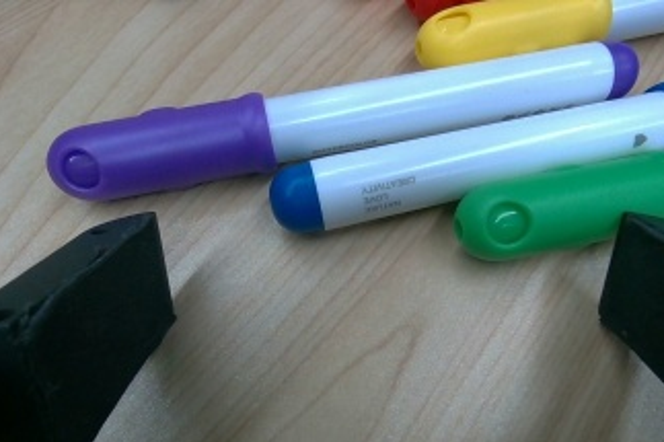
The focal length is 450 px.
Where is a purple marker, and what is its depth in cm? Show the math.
Location: (173, 149)
Endpoints: (50, 168), (636, 72)
Apparent size = sqrt((636 - 50)^2 + (168 - 72)^2) = 594 px
True size ≈ 13.3 cm
Depth = focal length * true size / apparent size = 450 * 13.3 / 594 = 10.1 cm
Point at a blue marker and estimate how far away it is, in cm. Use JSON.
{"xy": [346, 190], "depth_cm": 9.1}
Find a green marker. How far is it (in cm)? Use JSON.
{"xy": [547, 210], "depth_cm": 8.8}
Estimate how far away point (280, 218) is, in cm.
9.4
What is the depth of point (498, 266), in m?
0.10
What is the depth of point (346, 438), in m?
0.09
